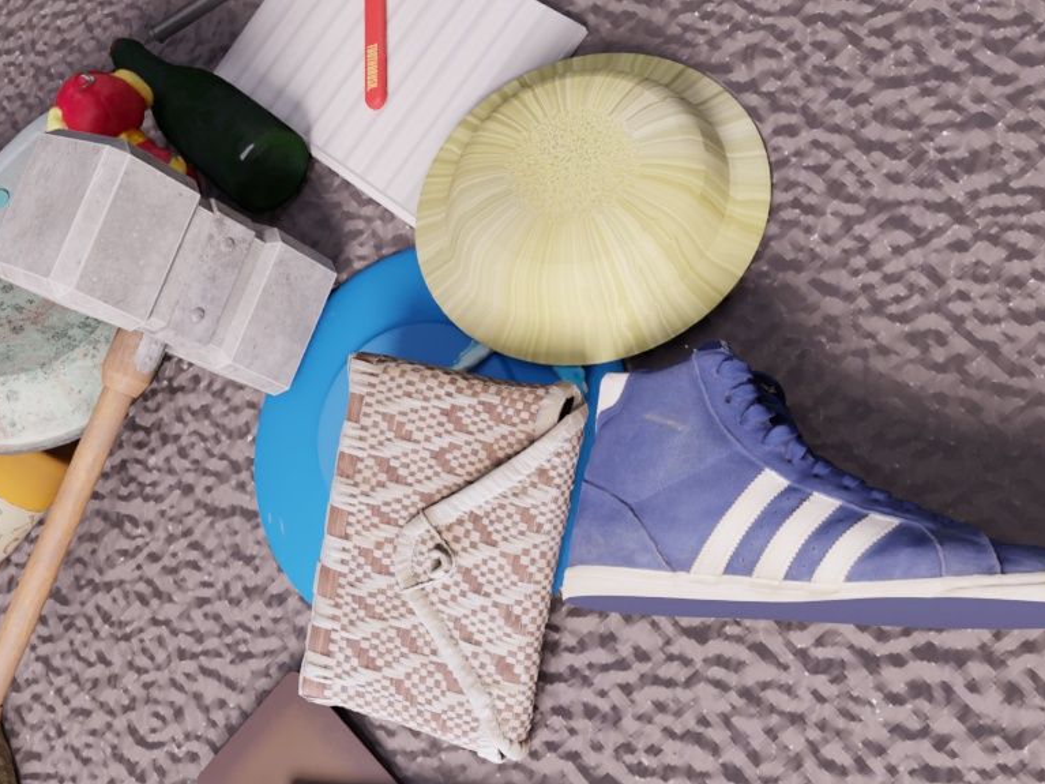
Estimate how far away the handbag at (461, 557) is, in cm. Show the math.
Edge pixels: (474, 375), (414, 730)
Physical size ≈ 17.5 cm
Size in pixels = √((474 − 414)² + (730 − 375)²) = 360 px
Focal length ≈ 1250 px
Distance from the camera = focal length × physical size / size in pixels = 1250 × 17.5 / 360 = 60.8 cm
